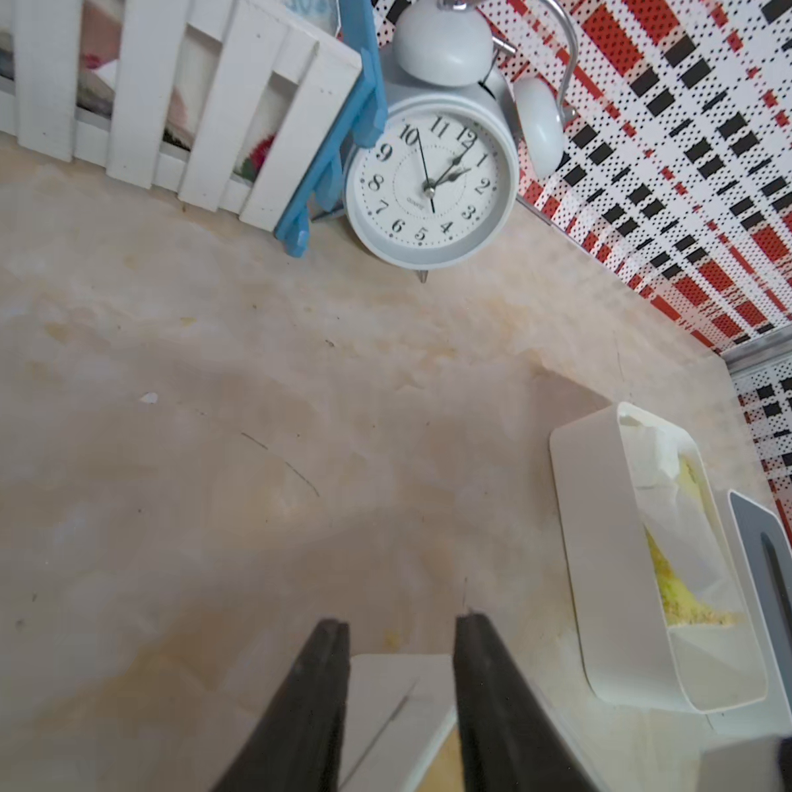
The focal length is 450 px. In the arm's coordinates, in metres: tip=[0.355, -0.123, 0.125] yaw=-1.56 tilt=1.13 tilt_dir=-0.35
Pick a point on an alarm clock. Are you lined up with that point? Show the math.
Alarm clock: pixel (433, 185)
Spot straight below the gripper: (228, 659)
Gap right in the image ~ 0.051 m
Gap up in the image ~ 0.225 m
Image right, in the arm's axes = (cos(yaw), sin(yaw)) = (cos(-1.56), sin(-1.56)) = (0.011, -1.000)
Image up, in the arm's axes = (-sin(yaw), cos(yaw)) = (1.000, 0.011)
Move = gap right * image right + gap up * image up = 0.051 * (0.011, -1.000) + 0.225 * (1.000, 0.011) = (0.226, -0.049) m
New position = tip + move = (0.355, -0.123) + (0.226, -0.049) = (0.581, -0.172) m
Distance to move = sqrt(0.226**2 + (-0.049)**2) = 0.231 m
Lined up (within 0.02 m)? 0.231 >= 0.02, so no
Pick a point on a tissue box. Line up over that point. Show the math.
Tissue box: pixel (644, 669)
Spot straight below the gripper: (228, 659)
Gap right in the image ~ 0.234 m
Gap up in the image ~ -0.004 m
Image right, in the arm's axes = (cos(yaw), sin(yaw)) = (cos(-1.56), sin(-1.56)) = (0.011, -1.000)
Image up, in the arm's axes = (-sin(yaw), cos(yaw)) = (1.000, 0.011)
Move = gap right * image right + gap up * image up = 0.234 * (0.011, -1.000) + (-0.004) * (1.000, 0.011) = (-0.001, -0.234) m
New position = tip + move = (0.355, -0.123) + (-0.001, -0.234) = (0.354, -0.357) m
Distance to move = sqrt((-0.001)**2 + (-0.234)**2) = 0.234 m
Lined up before the move (within 0.02 m)? 0.234 >= 0.02, so no
